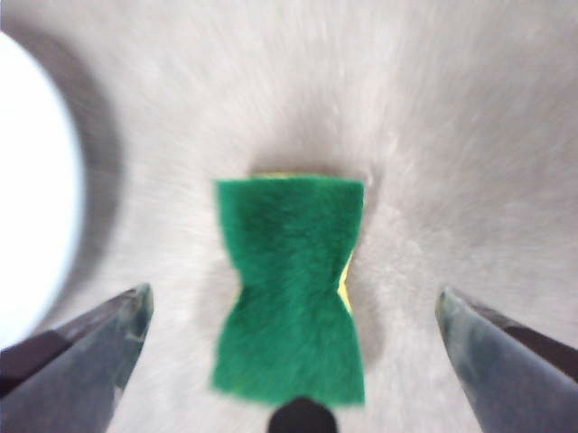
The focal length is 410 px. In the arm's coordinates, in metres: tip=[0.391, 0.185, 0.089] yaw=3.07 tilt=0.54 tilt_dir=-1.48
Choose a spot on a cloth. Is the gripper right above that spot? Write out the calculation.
Cloth: at (290, 290)
Where the gripper would land: (303, 291)
Error right in the image ≈ -0.006 m
Error up in the image ≈ 0.001 m
Image right, in the arm's axes = (cos(yaw), sin(yaw)) = (cos(3.07), sin(3.07)) = (-0.997, 0.072)
Image up, in the arm's axes = (-sin(yaw), cos(yaw)) = (-0.072, -0.997)
Move = error right · image right + error up · image up = -0.006 · (-0.997, 0.072) + 0.001 · (-0.072, -0.997) = (0.006, -0.001) m
Goal = tip + move = (0.391, 0.185) + (0.006, -0.001) = (0.397, 0.184) m
Length of the move = √(0.006² + (-0.001)²) = 0.006 m
Lined up (within 0.02 m)? 0.006 < 0.02, so yes
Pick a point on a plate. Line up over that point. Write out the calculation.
Plate: at (31, 188)
Where the gripper would land: (303, 291)
Error right in the image ≈ -0.149 m
Error up in the image ≈ 0.051 m
Image right, in the arm's axes = (cos(yaw), sin(yaw)) = (cos(3.07), sin(3.07)) = (-0.997, 0.072)
Image up, in the arm's axes = (-sin(yaw), cos(yaw)) = (-0.072, -0.997)
Move = error right · image right + error up · image up = -0.149 · (-0.997, 0.072) + 0.051 · (-0.072, -0.997) = (0.145, -0.062) m
Goal = tip + move = (0.391, 0.185) + (0.145, -0.062) = (0.536, 0.123) m
Length of the move = √(0.145² + (-0.062)²) = 0.158 m
Already lined up (within 0.02 m)? 0.158 ≥ 0.02, so no
